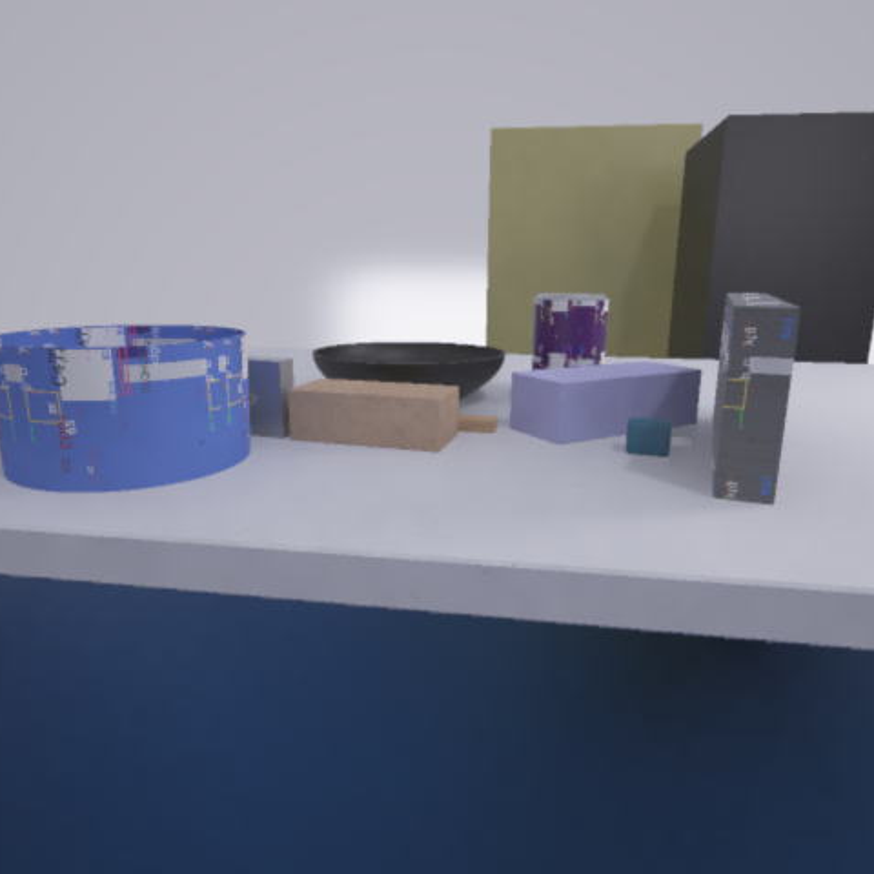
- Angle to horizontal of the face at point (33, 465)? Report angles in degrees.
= 88
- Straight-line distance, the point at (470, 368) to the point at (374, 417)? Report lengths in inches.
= 6
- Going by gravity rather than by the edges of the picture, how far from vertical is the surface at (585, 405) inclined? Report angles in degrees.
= 0
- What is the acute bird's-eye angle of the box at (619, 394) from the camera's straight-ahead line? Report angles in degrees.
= 60
